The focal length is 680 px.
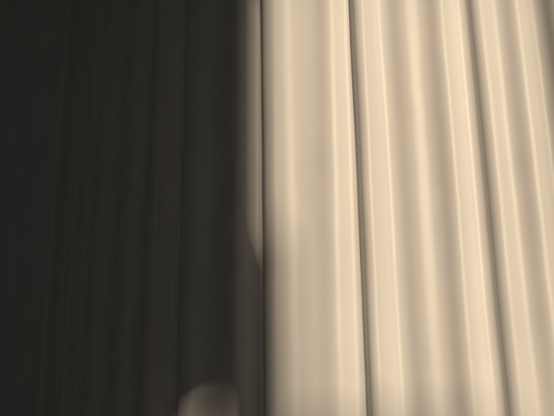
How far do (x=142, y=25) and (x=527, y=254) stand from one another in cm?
297

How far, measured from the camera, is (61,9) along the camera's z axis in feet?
17.1

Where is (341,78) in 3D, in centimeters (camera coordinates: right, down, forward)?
(37, -75, 412)

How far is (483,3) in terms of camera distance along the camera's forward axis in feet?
12.8

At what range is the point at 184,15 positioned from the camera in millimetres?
4799

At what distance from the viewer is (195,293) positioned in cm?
396

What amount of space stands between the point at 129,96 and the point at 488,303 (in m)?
2.67

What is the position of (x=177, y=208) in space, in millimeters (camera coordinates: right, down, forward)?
(-632, 5, 4329)

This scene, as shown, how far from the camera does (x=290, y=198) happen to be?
3966mm

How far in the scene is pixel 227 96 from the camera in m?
4.35

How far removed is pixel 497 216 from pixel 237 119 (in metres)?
1.66

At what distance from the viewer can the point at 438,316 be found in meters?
3.45

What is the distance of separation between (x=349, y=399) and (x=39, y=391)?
1.98 meters

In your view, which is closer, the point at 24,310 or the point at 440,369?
the point at 440,369

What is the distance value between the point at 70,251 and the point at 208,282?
103 centimetres

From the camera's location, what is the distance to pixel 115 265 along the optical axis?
429 cm

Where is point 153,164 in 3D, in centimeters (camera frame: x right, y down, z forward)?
(-78, -27, 435)

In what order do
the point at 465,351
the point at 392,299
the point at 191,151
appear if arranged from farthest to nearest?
the point at 191,151, the point at 392,299, the point at 465,351

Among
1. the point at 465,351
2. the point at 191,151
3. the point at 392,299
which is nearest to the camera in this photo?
the point at 465,351

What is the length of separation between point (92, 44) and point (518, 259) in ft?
10.7

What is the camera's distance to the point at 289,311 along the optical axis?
147 inches

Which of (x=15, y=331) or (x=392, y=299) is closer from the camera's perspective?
(x=392, y=299)
